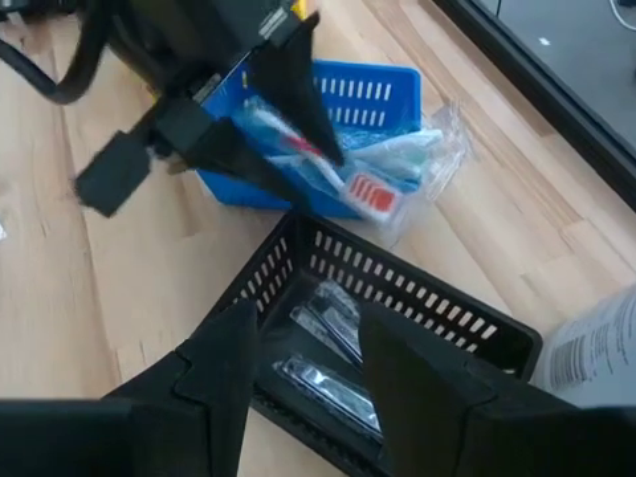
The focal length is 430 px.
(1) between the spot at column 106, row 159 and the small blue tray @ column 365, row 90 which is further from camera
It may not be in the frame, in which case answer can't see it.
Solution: the small blue tray @ column 365, row 90
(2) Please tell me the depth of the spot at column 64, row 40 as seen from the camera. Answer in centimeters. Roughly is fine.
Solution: 41 cm
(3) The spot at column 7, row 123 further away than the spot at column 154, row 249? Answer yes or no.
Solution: yes
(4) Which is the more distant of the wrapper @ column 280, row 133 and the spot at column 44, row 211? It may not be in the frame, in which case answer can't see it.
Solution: the spot at column 44, row 211
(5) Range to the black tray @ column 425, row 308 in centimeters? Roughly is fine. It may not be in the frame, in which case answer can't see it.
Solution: 26 cm
